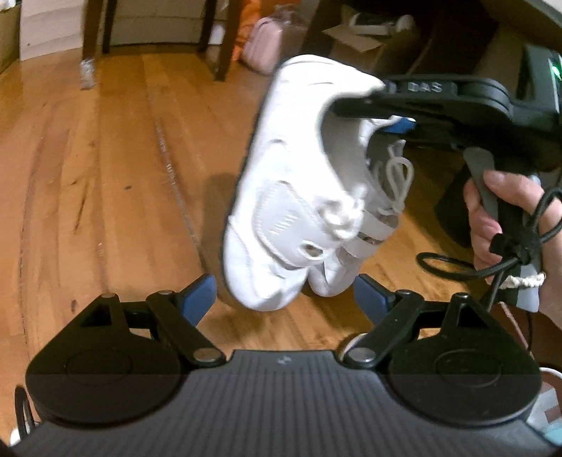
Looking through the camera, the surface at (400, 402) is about 0.04 metres away.
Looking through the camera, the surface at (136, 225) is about 0.34 metres away.
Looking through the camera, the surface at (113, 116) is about 0.46 metres away.
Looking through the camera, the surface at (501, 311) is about 0.38 metres away.
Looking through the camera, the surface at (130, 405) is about 0.04 metres away.
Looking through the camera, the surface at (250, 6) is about 0.71 metres away.
